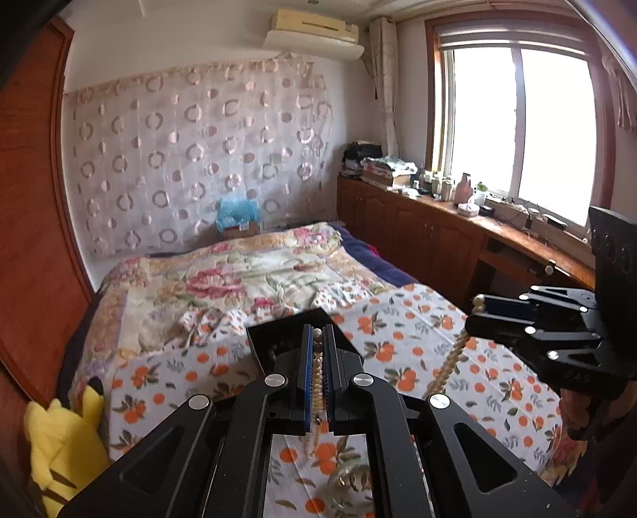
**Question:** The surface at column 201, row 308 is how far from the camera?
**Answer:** That's 34.5 inches.

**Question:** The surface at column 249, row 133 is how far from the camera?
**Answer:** That's 68.0 inches.

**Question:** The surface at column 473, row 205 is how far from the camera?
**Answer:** That's 50.2 inches.

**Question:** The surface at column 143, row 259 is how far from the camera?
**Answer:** That's 44.6 inches.

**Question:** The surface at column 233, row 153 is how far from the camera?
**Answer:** That's 69.2 inches.

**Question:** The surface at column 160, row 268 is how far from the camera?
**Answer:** That's 44.5 inches.

